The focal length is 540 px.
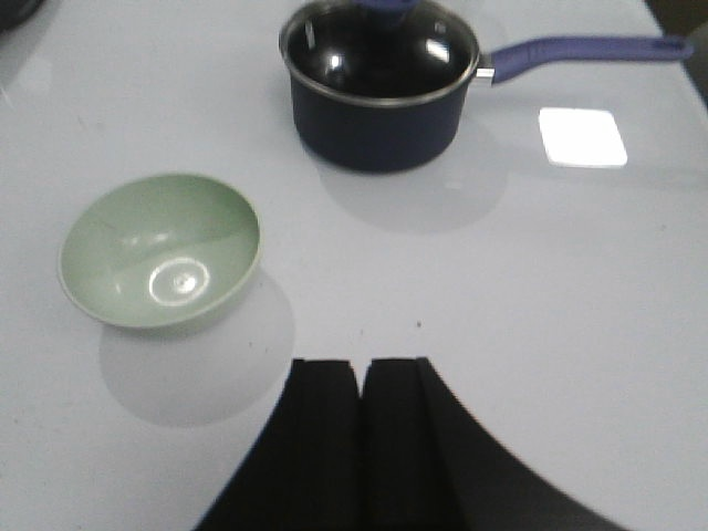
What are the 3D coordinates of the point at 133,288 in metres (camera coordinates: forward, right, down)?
(0.420, -0.166, 0.027)

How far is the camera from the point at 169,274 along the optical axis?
42.8 cm

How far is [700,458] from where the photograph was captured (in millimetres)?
358

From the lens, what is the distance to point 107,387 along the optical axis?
37.1cm

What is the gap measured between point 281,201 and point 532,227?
0.715ft

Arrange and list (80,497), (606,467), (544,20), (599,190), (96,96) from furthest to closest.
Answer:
(544,20), (96,96), (599,190), (606,467), (80,497)

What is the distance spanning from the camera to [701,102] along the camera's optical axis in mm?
581

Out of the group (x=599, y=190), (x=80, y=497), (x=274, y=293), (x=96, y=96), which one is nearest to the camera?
(x=80, y=497)

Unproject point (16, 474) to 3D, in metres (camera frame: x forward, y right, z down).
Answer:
(0.336, -0.205, 0.136)

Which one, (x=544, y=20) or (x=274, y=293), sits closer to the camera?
(x=274, y=293)

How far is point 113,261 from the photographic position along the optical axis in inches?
16.96

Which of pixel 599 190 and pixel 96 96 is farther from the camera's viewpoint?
pixel 96 96

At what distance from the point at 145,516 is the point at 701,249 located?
465 mm

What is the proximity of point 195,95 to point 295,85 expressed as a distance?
0.481 feet

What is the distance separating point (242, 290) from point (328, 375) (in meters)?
0.272

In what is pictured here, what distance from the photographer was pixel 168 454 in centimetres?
34.7

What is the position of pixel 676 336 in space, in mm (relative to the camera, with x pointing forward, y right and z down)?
(411, 244, 63)

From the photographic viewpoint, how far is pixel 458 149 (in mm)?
524

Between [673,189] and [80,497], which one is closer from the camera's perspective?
[80,497]

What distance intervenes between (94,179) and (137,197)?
8.4 cm

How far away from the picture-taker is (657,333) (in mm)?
412

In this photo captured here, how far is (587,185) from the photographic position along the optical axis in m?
0.500

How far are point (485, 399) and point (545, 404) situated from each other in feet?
0.136
